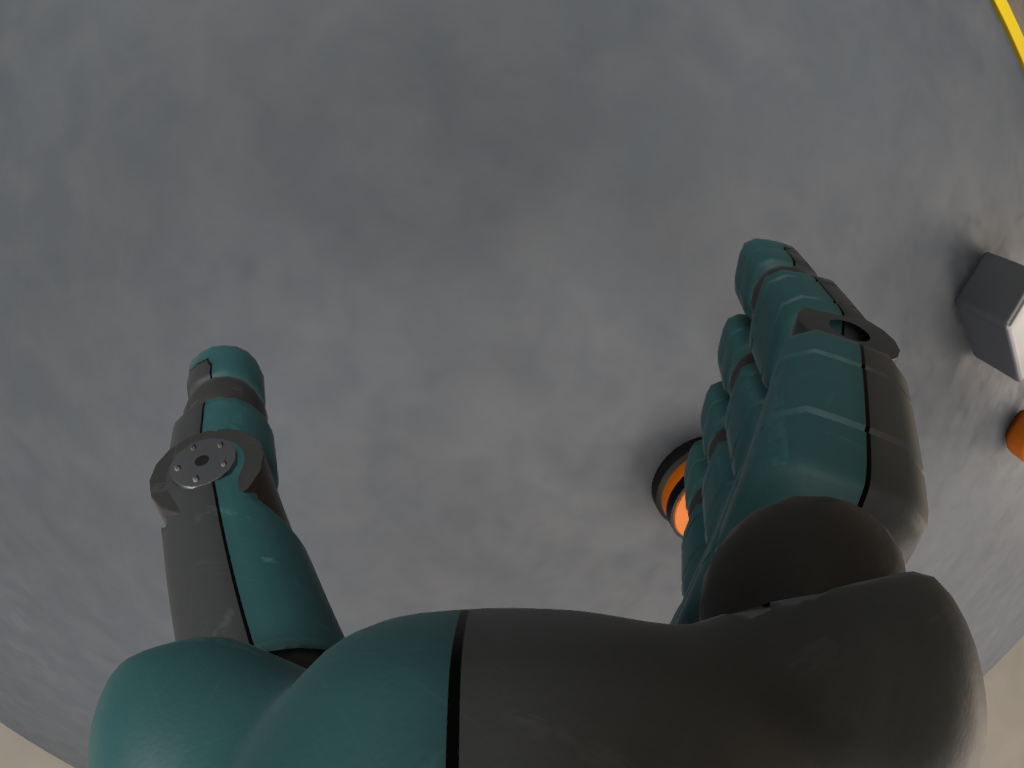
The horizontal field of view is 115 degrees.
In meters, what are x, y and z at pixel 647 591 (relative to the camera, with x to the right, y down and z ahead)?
(0.107, 0.164, 0.370)

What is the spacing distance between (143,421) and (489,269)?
0.767ft

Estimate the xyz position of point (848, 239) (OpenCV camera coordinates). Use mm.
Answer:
(211, -91, 261)

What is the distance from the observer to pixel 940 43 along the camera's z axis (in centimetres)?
20.3

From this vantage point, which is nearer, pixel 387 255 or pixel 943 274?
pixel 387 255

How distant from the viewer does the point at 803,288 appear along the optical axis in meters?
0.107

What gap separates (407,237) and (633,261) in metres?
0.116

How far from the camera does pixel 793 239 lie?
0.848 feet

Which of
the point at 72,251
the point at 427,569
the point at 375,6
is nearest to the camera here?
the point at 375,6

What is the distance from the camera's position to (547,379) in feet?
0.916

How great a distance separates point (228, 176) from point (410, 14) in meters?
0.118

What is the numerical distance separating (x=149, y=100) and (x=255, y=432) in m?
0.203

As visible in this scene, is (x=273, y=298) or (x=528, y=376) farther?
(x=528, y=376)

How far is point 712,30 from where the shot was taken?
0.668 ft

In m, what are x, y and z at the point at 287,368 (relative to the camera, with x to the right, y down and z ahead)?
(-0.122, -0.008, 0.258)

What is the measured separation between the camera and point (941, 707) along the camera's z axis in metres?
0.024

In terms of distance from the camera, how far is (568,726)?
0.025 metres

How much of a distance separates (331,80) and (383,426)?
185mm

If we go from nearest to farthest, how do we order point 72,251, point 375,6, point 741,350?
1. point 741,350
2. point 375,6
3. point 72,251

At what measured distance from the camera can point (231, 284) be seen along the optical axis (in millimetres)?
234

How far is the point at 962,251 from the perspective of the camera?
27.3cm

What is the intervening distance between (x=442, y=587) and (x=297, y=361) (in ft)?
0.624

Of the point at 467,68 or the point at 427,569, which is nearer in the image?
the point at 467,68
